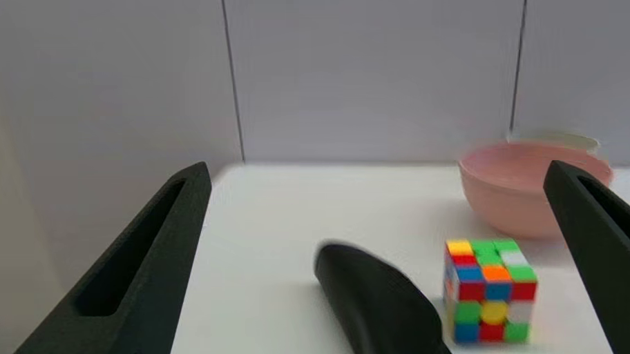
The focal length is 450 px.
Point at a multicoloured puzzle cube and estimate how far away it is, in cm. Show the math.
Position in the image: (489, 272)
Endpoints: (491, 240), (491, 341)
Apparent size = 341 - 240 = 101 px
Real size: about 7.5 cm
Depth = focal length * real size / apparent size = 450 * 7.5 / 101 = 33.4 cm
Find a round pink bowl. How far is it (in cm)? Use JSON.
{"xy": [504, 168], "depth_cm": 52.1}
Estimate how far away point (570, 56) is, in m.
0.58
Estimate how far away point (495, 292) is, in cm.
30.8
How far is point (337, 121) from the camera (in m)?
0.66
